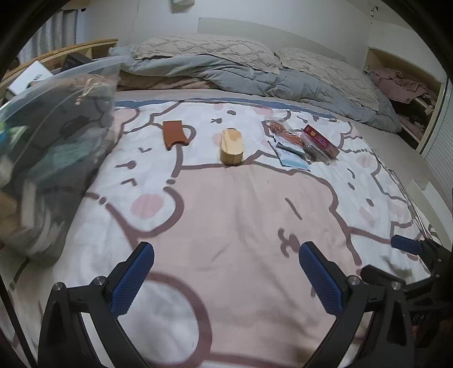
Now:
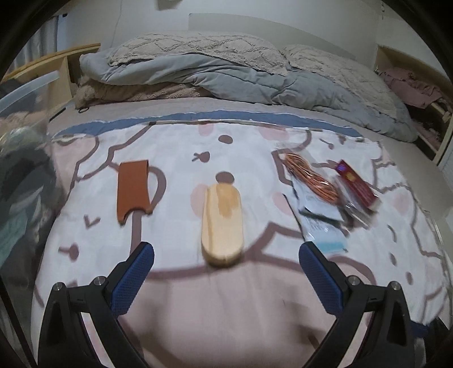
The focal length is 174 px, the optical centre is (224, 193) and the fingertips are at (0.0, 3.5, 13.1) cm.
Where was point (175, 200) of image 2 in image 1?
[202, 138]
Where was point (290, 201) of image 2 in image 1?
[271, 143]
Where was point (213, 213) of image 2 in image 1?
[227, 139]
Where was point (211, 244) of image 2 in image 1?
[227, 149]
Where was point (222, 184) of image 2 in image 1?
[231, 130]
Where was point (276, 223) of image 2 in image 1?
[262, 151]
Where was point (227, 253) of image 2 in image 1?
[235, 153]
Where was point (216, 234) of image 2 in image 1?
[229, 146]
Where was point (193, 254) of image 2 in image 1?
[215, 159]
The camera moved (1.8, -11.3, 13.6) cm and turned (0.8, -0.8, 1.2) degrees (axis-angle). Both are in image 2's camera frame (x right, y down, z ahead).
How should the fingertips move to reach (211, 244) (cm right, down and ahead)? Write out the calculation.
Match in image 1: (227, 149)
Lens distortion: small
Without the rotation = (227, 149) rotated by (-0.8, 0.8, -1.2) degrees = (229, 151)
Shift in y = 151 - 244 = -93 px
Pixels from centre = 151 - 193 = -42 px
Depth = (focal length · move down - pixels from centre · move ahead) / shift = (174 · (-11.3) - (-42) · 13.6) / (-93) = (-1966.2 - (-571.2)) / (-93) = -1395 / (-93) = 15.0 cm
Right of the camera = (x - centre x) · depth / focal length = (211 - 224) · 15.0 / 174 = -1.1 cm
Down from the camera = (y - centre y) · depth / focal length = (244 - 193) · 15.0 / 174 = 4.4 cm
Offset = (right, down, depth) - fingertips = (-1.1, 4.4, 15.0) - (0.0, 3.5, 13.1) = (-1.1, 0.9, 1.9) cm
If I closed now, would that point be between the fingertips? no
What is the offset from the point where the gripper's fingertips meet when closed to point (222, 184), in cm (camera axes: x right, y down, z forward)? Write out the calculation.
Match in image 1: (231, 130)
Lens distortion: too large to triangulate
Depth by eye ≈ 19.5 cm
Right of the camera = (x - centre x) · depth / focal length = (222 - 224) · 19.5 / 174 = -0.2 cm
Down from the camera = (y - centre y) · depth / focal length = (184 - 193) · 19.5 / 174 = -1.0 cm
Offset = (right, down, depth) - fingertips = (-0.2, -1.0, 19.5) - (0.0, 3.5, 13.1) = (-0.2, -4.5, 6.4) cm
If I closed now, would that point be between the fingertips? no
